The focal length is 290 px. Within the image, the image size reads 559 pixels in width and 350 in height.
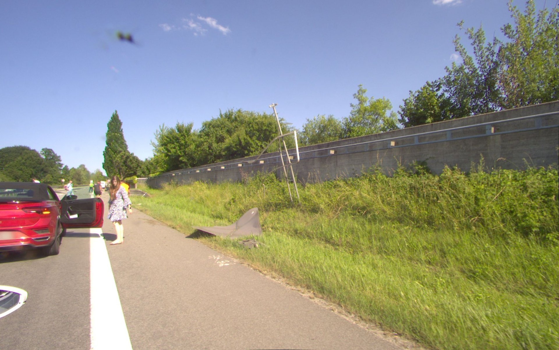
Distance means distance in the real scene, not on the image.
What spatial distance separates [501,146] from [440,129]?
4.71 ft

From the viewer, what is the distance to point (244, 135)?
18694 millimetres

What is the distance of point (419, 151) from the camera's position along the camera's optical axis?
790 centimetres

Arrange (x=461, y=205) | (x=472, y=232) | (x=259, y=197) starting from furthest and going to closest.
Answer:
(x=259, y=197) → (x=461, y=205) → (x=472, y=232)

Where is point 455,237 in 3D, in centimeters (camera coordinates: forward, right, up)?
(559, 343, -107)

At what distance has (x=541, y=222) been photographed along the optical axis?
4858 millimetres

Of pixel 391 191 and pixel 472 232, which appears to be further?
pixel 391 191

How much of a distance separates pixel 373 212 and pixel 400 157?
7.40 ft

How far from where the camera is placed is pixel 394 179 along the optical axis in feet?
26.5

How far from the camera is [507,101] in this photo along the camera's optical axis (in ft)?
25.1

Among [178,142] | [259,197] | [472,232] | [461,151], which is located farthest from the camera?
[178,142]

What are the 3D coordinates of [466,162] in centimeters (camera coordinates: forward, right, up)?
(694, 454, 43)

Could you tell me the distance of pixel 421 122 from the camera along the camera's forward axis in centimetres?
919

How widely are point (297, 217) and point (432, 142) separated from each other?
448 centimetres

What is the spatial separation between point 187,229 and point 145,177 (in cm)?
3750

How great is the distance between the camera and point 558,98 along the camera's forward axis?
264 inches

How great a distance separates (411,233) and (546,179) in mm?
2496

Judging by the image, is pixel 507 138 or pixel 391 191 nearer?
pixel 507 138

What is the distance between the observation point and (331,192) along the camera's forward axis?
9.55 meters

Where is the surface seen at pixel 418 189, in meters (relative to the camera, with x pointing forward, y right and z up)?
(7.09, 3.43, -0.22)

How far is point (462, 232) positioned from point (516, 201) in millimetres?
1075

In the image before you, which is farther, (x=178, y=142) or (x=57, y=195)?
(x=178, y=142)

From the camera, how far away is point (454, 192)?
626cm
